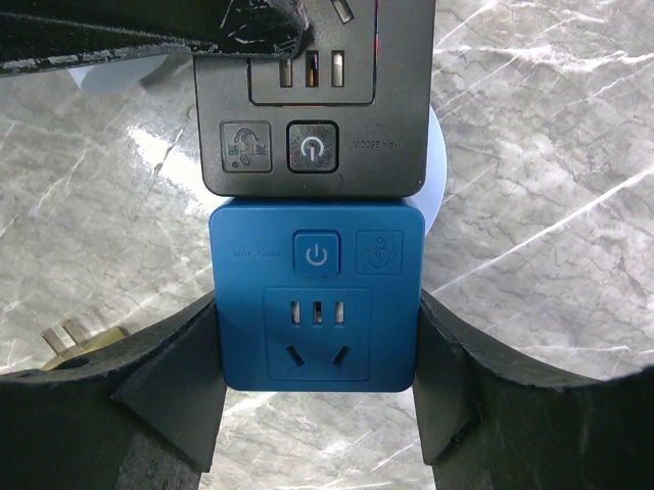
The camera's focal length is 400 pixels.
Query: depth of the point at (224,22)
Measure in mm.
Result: 82 millimeters
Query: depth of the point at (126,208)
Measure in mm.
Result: 197 millimeters
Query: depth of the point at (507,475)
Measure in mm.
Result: 63 millimeters
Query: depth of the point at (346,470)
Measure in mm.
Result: 240 millimeters
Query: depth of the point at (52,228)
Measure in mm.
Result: 201 millimeters
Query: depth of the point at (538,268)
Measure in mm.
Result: 204 millimeters
